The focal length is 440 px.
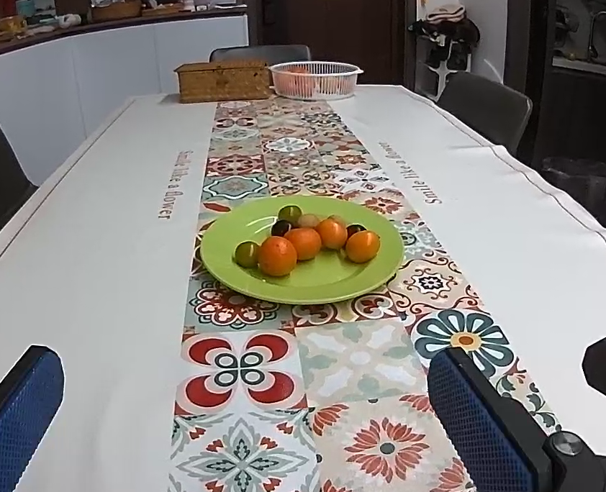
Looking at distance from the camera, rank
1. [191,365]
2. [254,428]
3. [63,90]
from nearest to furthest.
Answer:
[254,428]
[191,365]
[63,90]

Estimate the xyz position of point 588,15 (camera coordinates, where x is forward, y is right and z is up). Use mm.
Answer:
(2250, 2013, 1502)

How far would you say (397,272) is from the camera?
0.47 m

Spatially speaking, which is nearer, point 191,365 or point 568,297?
point 191,365

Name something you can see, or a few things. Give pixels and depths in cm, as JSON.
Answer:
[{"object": "bench", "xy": [78, 283], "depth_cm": 44.0}, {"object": "round lime-green plate", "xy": [309, 286], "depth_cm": 43.9}]

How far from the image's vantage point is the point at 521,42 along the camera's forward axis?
1808 millimetres

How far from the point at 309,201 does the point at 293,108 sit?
598mm

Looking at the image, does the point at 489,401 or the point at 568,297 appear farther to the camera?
the point at 568,297

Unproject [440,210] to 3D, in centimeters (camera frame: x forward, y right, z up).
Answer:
(59.7, 19.4, 4.8)

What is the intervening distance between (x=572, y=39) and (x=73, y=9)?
10.200 ft

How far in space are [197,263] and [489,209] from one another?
1.362ft

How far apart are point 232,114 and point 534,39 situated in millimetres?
1679

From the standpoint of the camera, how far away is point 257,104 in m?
1.14

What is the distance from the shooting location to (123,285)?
17.40 inches

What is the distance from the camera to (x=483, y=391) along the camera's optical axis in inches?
3.64

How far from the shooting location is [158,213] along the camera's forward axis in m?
0.58

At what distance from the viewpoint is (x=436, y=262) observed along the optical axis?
19.10 inches

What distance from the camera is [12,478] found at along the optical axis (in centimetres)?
7.2
